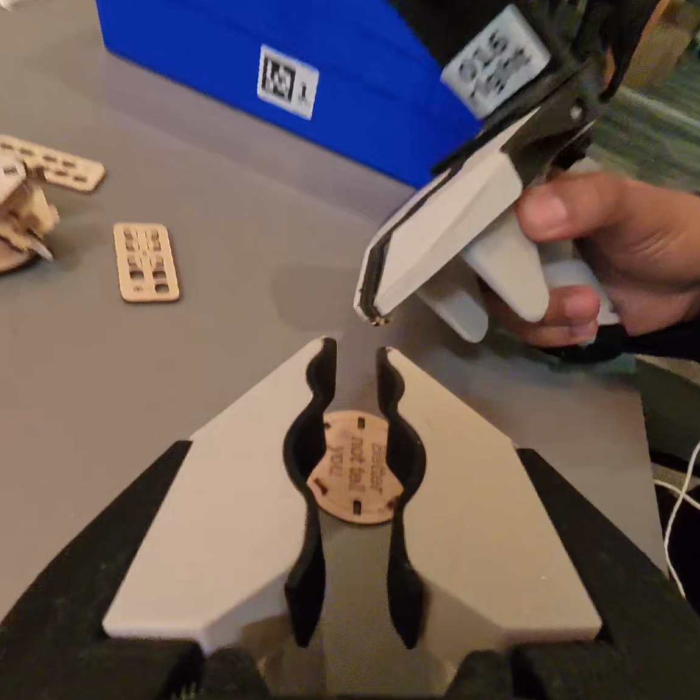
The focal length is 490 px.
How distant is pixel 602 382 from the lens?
285 mm

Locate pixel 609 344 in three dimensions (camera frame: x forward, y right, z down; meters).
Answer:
(0.236, 0.126, 0.000)

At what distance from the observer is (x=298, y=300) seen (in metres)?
0.263

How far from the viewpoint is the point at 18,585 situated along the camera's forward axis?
0.145 m

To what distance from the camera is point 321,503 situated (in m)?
0.185

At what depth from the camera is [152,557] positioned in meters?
0.071

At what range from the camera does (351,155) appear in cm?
37.6

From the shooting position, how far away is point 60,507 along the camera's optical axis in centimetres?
16.3

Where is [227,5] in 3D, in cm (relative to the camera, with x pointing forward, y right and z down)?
(33.2, -7.5, -20.8)

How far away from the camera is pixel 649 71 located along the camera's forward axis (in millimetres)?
3725

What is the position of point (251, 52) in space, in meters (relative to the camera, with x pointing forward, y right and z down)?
(0.348, -0.063, -0.190)

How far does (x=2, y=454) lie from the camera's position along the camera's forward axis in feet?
0.558
